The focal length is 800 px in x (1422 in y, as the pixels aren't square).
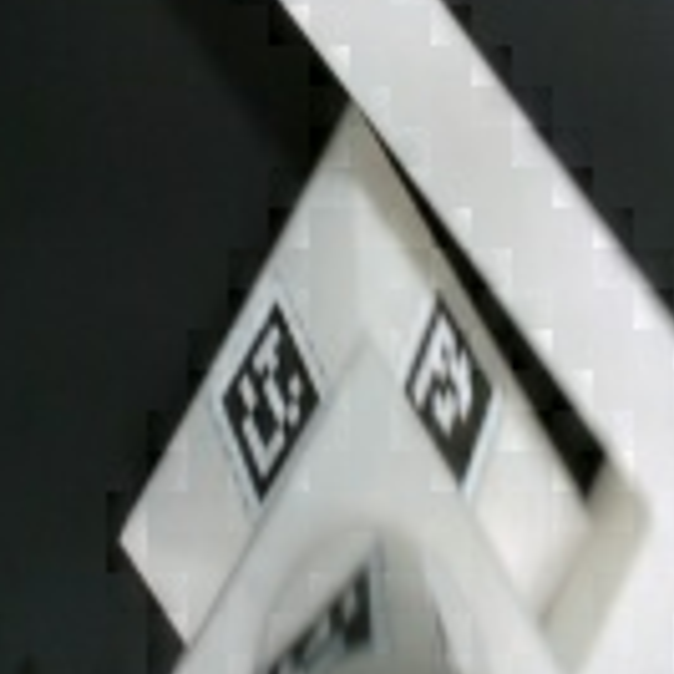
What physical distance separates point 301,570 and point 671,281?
0.371 ft

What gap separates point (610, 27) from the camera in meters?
0.195

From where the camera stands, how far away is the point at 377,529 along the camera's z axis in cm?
14.0

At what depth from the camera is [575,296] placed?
0.173m

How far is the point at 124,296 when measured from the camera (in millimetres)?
202

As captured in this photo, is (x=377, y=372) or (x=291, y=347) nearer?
(x=377, y=372)

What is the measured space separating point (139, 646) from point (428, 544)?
10.0 cm

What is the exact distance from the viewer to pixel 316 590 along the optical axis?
138 millimetres

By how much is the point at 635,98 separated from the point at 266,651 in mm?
121

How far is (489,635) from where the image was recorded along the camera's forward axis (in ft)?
0.477

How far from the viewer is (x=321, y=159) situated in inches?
7.78

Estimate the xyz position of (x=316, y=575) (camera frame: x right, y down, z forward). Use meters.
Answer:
(-0.004, 0.023, 0.140)

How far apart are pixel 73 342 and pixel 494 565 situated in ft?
0.373

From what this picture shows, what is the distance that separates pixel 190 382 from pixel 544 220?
9.1cm

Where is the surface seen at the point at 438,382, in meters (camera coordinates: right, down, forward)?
(0.023, 0.006, 0.184)

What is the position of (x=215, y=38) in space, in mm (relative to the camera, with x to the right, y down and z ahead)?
(-30, -41, 195)

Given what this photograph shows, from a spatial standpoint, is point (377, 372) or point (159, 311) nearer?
point (377, 372)

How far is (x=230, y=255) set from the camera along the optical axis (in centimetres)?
20.1

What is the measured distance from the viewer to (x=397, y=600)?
121mm

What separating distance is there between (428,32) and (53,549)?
0.399 feet
